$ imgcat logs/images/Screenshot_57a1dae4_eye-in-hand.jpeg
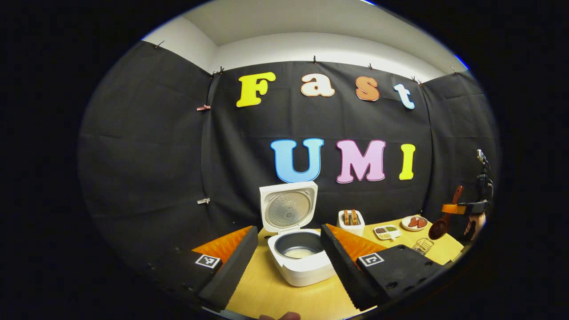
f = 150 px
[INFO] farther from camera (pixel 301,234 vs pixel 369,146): pixel 369,146
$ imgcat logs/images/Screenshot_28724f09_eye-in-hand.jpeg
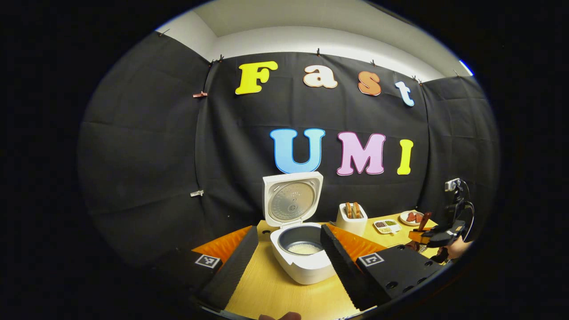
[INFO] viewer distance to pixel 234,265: 6.9 cm
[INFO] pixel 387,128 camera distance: 76.7 cm
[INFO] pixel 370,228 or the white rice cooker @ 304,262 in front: the white rice cooker @ 304,262
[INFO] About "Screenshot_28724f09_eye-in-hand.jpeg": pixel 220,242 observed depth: 9.6 cm
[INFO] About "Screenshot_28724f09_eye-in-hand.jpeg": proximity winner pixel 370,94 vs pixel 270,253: pixel 270,253
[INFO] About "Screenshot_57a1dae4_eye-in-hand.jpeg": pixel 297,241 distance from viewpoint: 54.1 cm
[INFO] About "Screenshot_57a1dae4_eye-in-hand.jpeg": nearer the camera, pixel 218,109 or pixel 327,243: pixel 327,243
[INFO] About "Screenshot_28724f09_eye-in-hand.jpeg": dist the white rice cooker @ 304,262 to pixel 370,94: 110.2 cm
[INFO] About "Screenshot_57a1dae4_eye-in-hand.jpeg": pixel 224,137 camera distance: 87.8 cm
